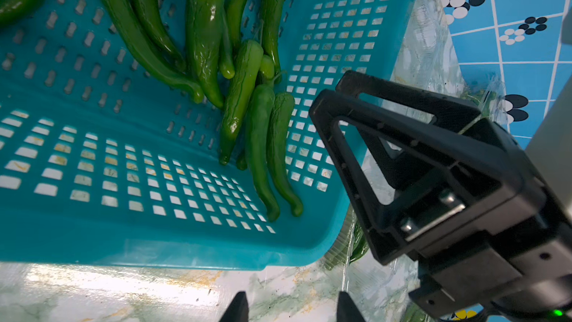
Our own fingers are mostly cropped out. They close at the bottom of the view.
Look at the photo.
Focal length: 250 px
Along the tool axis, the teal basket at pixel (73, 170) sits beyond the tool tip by 4.7 cm.
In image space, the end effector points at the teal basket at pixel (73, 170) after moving up.
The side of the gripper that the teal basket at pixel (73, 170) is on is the left.
